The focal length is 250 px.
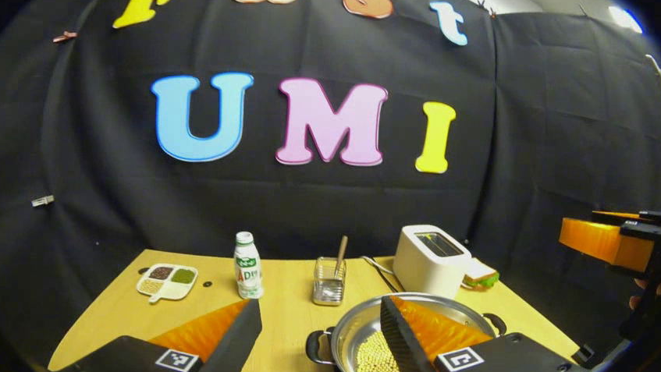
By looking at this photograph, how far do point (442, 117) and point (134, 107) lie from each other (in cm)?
110.0

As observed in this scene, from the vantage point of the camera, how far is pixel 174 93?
2.050ft

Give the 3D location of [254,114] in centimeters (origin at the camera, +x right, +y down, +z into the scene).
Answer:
(-23.3, -25.1, 71.3)

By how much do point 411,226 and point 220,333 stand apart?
66.0 cm

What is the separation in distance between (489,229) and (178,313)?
1214 mm

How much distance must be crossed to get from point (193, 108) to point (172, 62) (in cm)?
20.9

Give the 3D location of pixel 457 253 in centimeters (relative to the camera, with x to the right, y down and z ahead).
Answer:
(30.3, 17.9, 51.9)

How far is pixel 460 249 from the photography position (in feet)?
1.720

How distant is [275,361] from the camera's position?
0.356m

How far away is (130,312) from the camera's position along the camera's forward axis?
1.273 ft

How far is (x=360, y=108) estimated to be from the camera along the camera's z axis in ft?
2.544

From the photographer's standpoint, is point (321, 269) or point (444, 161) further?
point (444, 161)

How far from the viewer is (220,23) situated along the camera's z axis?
23.51 inches

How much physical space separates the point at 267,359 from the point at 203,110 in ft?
2.511

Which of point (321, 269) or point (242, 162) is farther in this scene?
point (242, 162)

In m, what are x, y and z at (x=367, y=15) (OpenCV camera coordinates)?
(0.146, -0.713, 0.711)

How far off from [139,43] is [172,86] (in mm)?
274

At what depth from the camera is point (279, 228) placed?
822 mm

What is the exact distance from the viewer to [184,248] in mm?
755

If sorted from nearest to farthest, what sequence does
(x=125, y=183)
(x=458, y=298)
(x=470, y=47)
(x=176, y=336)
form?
(x=176, y=336) < (x=458, y=298) < (x=125, y=183) < (x=470, y=47)

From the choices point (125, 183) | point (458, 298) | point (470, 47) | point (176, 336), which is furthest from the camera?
point (470, 47)

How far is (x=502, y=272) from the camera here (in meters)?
0.851
